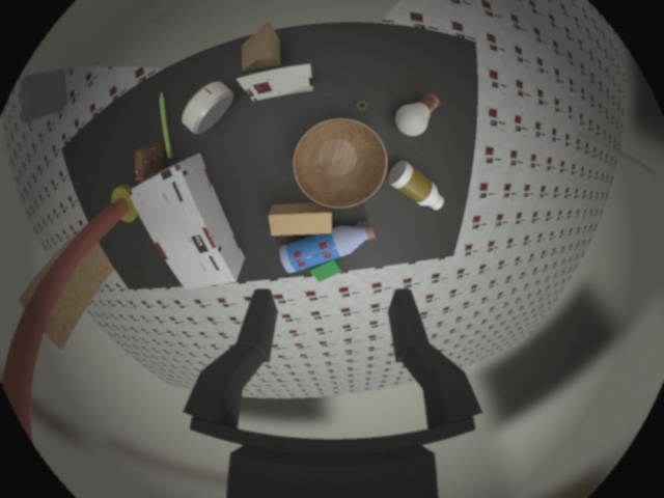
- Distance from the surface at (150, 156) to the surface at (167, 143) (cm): 4
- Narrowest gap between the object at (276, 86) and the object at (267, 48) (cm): 2
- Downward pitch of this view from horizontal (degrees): 54
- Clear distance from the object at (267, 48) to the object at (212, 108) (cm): 4
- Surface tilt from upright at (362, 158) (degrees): 55
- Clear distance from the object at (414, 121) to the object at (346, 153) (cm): 5
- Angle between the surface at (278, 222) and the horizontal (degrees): 0
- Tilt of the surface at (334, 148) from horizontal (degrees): 0
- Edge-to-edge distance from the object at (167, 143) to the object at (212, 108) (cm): 8
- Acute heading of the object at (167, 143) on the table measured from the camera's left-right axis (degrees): 89
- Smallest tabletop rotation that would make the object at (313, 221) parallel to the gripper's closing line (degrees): 1
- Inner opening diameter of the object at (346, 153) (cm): 14
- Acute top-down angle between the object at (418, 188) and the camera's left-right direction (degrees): 31
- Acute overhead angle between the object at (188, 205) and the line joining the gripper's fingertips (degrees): 80
